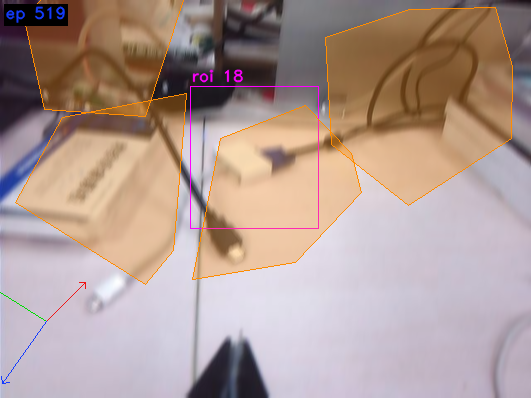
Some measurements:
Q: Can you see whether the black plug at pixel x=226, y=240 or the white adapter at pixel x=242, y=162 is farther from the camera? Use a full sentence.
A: Depth comparison of the black plug at pixel x=226, y=240 and the white adapter at pixel x=242, y=162: the farther is the white adapter.
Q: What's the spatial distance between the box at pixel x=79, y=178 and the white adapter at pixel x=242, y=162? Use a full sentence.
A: Measured point to point, the box at pixel x=79, y=178 and the white adapter at pixel x=242, y=162 are 151mm apart.
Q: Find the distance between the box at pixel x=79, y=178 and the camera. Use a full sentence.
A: The depth of the box at pixel x=79, y=178 is 326mm.
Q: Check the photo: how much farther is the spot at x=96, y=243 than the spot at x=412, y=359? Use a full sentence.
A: The spot at x=96, y=243 sits deeper in the scene than the spot at x=412, y=359, by 55mm.
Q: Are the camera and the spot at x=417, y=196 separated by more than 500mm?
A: Nope
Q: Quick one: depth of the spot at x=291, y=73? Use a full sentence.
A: The spot at x=291, y=73 has a depth from the camera of 521mm.
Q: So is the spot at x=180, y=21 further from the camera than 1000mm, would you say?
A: Nope
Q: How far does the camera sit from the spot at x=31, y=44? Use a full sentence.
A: The spot at x=31, y=44 is at a depth of 452mm.
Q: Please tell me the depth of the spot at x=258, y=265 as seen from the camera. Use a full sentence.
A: In camera coordinates, the spot at x=258, y=265 has a depth of 294mm.
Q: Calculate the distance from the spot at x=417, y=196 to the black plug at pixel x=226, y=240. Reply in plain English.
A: Straight-line distance, the spot at x=417, y=196 to the black plug at pixel x=226, y=240: 219mm.
